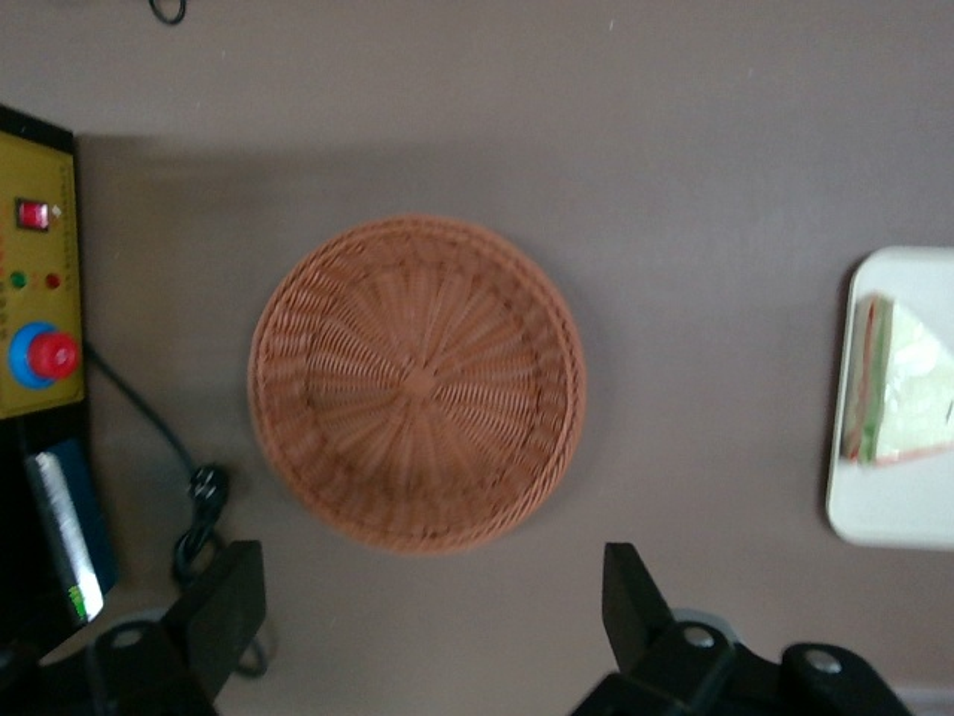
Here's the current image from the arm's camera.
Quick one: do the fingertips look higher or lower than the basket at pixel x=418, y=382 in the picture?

In the picture, the fingertips appear lower than the basket at pixel x=418, y=382.

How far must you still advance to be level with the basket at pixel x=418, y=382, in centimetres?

About 37.4 cm.

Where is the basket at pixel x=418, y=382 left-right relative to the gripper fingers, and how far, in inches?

It comes to 1.7 in to the left.

